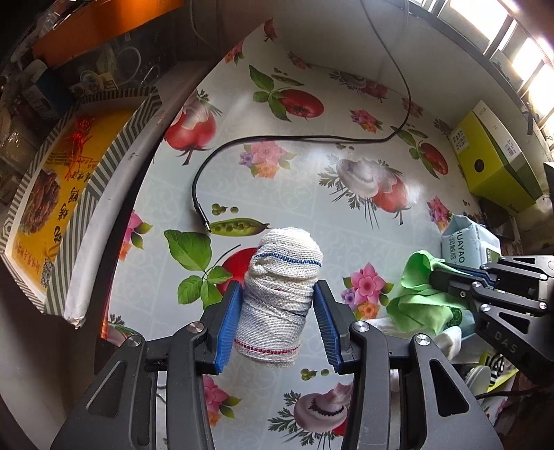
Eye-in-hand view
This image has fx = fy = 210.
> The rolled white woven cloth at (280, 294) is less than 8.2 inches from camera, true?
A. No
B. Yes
B
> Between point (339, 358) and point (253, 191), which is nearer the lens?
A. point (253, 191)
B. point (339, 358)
B
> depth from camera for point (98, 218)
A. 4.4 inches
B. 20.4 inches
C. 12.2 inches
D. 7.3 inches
D
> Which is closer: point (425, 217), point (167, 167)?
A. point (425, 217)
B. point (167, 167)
B
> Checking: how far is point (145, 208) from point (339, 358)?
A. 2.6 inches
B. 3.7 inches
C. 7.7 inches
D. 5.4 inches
C
